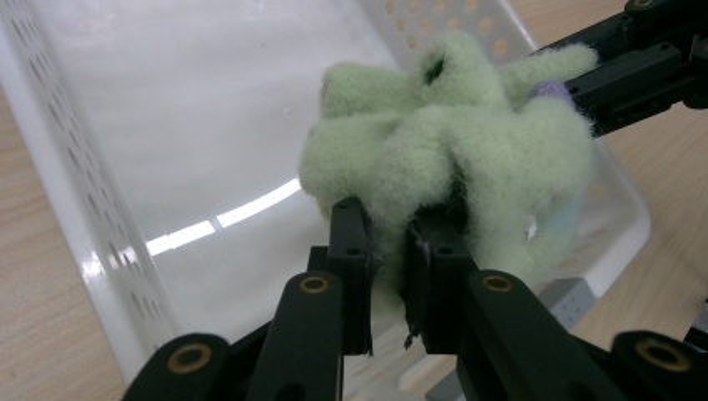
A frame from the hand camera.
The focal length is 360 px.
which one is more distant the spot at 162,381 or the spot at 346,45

the spot at 346,45

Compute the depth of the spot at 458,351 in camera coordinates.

73 millimetres

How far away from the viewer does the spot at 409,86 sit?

102 millimetres

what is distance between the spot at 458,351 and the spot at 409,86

69 millimetres

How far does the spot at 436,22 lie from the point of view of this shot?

221 millimetres

